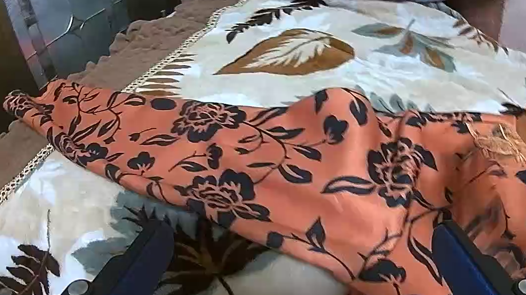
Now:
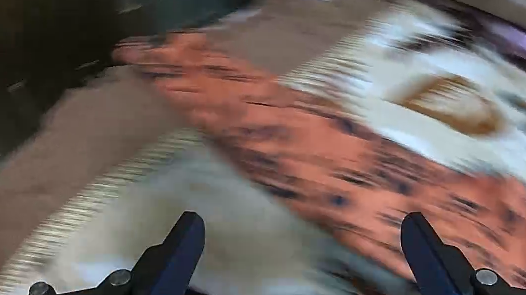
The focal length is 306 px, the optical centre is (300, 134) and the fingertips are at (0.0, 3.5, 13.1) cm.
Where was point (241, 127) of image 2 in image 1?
[76, 132]
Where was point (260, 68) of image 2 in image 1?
[104, 87]
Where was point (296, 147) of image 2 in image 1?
[115, 134]
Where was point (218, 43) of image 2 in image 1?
[77, 81]
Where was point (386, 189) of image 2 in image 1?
[186, 141]
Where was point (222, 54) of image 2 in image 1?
[75, 87]
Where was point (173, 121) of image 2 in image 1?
[40, 144]
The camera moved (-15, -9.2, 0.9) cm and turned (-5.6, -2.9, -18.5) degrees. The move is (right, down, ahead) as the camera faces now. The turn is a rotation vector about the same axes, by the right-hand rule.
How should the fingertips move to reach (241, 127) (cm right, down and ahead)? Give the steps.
Same point in image 1: (76, 132)
Lens distortion: too large to triangulate
Depth ≈ 25.0 cm
Right of the camera = (x - centre x) × depth / focal length = (241 - 300) × 25.0 / 306 = -4.8 cm
Down from the camera = (y - centre y) × depth / focal length = (127 - 134) × 25.0 / 306 = -0.6 cm
From the fingertips = (right, down, depth) - fingertips = (-4.8, -0.6, 25.0) - (0.0, 3.5, 13.1) = (-4.8, -4.1, 11.9) cm
Between the fingers? no
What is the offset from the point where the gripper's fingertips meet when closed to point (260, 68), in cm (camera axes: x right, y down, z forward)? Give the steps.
Same point in image 1: (104, 87)
Lens distortion: too large to triangulate
Depth ≈ 31.5 cm
Right of the camera ≈ -4.2 cm
Down from the camera ≈ -7.0 cm
From the fingertips = (right, down, depth) - fingertips = (-4.2, -7.0, 31.5) - (0.0, 3.5, 13.1) = (-4.2, -10.5, 18.4) cm
Between the fingers? no
